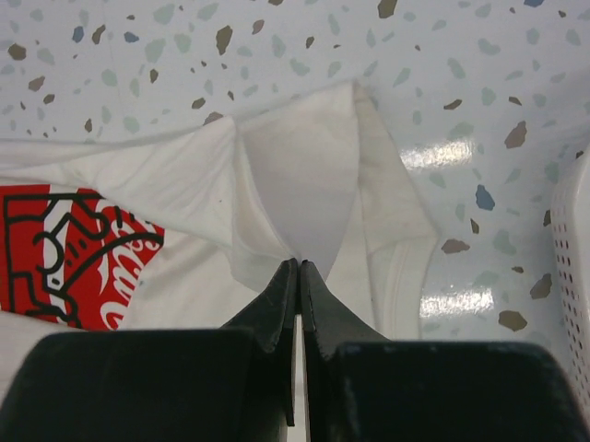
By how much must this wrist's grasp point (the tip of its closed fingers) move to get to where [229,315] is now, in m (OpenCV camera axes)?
(-0.065, 0.063, 0.180)

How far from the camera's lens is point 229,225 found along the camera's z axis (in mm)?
275

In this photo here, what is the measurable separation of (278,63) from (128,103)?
0.485 ft

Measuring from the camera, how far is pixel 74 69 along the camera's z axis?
0.346m

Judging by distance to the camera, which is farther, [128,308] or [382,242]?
[128,308]

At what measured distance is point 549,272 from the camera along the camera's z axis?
27.9 cm

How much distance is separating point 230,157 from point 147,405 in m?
0.263

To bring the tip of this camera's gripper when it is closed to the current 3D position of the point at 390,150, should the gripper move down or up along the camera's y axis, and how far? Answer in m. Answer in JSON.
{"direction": "up", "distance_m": 0.080}

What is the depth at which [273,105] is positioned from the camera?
1.023ft

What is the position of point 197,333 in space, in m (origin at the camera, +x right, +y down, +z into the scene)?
(-0.010, 0.010, 0.034)

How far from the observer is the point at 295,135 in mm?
278

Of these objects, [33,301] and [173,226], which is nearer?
[173,226]

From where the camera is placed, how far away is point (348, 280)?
1.011ft

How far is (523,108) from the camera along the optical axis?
0.276 m

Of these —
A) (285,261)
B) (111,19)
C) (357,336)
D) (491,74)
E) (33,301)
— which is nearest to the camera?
(357,336)

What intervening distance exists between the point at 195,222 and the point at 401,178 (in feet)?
0.558

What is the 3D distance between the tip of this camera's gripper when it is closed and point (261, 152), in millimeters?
152

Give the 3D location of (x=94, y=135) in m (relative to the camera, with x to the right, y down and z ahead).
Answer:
(-0.200, -0.088, 0.346)

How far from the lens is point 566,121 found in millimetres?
271

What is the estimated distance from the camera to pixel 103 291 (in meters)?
0.351

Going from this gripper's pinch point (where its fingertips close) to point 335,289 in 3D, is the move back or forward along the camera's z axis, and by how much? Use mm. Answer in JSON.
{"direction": "forward", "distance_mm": 162}

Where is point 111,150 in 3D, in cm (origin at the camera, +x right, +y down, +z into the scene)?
(-17.7, -7.1, 33.3)

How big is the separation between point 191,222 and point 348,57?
187 millimetres

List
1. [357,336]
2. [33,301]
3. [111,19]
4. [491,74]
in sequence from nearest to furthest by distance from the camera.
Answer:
1. [357,336]
2. [491,74]
3. [111,19]
4. [33,301]

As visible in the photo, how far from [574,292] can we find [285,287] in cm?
21.8

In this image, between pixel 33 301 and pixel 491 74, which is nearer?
pixel 491 74
